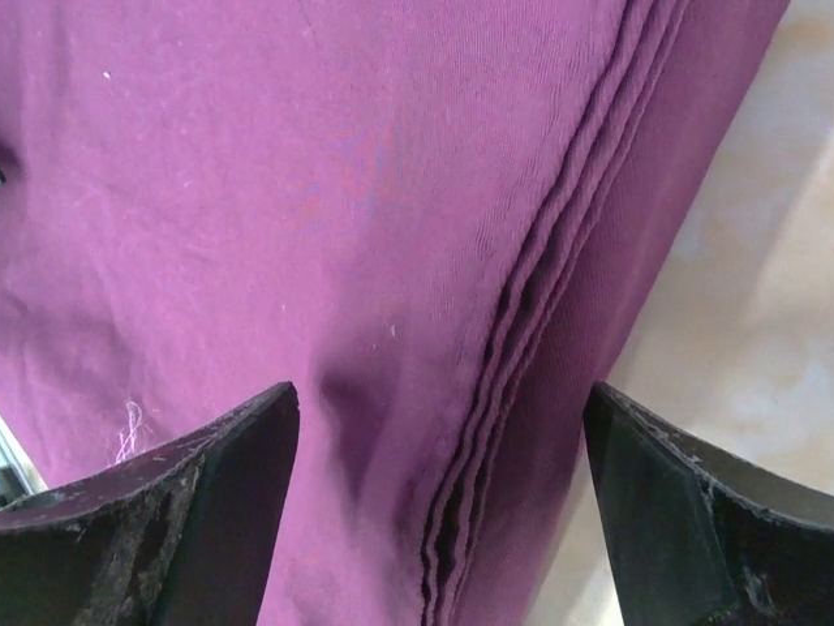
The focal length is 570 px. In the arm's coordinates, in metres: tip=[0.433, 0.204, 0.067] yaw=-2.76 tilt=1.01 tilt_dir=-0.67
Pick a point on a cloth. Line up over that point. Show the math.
Cloth: at (342, 198)
Spot straight below the gripper: (440, 394)
Gap right in the image ≈ -0.035 m
Gap up in the image ≈ 0.054 m
Image right, in the arm's axes = (cos(yaw), sin(yaw)) = (cos(-2.76), sin(-2.76)) = (-0.928, -0.372)
Image up, in the arm's axes = (-sin(yaw), cos(yaw)) = (0.372, -0.928)
Move = gap right × image right + gap up × image up = -0.035 × (-0.928, -0.372) + 0.054 × (0.372, -0.928) = (0.053, -0.037) m
New position = tip + move = (0.433, 0.204) + (0.053, -0.037) = (0.486, 0.167) m
Length of the move = √(0.053² + (-0.037)²) = 0.065 m
Lined up already (within 0.02 m)? 0.065 ≥ 0.02, so no
